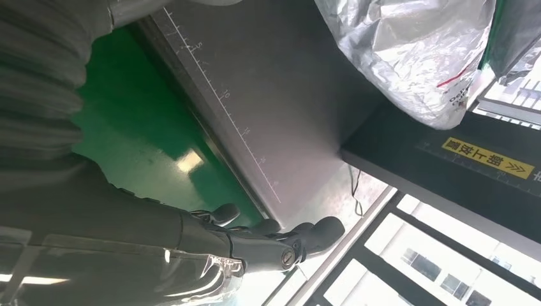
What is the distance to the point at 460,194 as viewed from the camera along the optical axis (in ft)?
0.966

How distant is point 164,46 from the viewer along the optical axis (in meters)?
0.189

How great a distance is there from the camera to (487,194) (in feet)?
0.931

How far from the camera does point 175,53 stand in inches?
7.64

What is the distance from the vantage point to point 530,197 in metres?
0.267

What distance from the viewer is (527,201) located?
0.266m

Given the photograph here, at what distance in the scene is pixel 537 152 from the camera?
0.289 meters

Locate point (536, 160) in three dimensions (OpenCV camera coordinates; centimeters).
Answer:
(27.9, 0.4, 28.5)

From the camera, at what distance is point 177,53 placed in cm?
19.5

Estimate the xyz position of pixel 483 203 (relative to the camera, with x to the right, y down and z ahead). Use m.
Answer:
(0.221, 0.048, 0.281)

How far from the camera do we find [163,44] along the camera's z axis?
0.617ft
